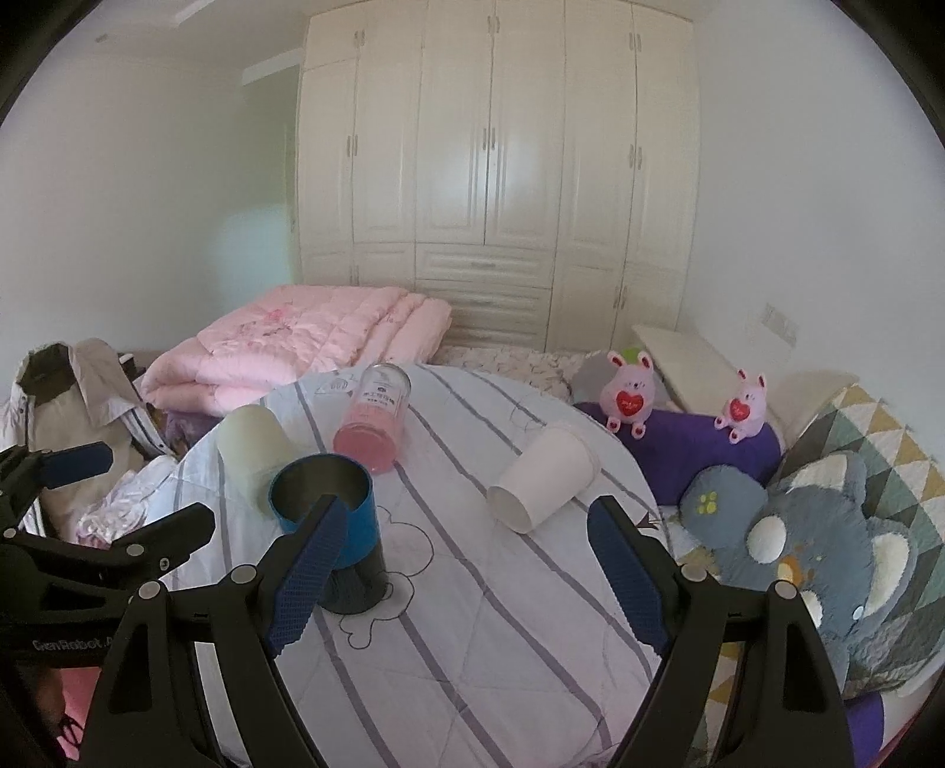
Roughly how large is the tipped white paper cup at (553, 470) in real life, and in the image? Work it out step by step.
Real size ~ 10.2 cm
Edge pixels: (503, 524), (582, 439)
Size in pixels = sqrt((582 - 503)**2 + (524 - 439)**2) = 116 px
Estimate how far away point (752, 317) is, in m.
1.096
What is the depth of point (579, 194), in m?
1.618
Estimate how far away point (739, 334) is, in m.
1.191
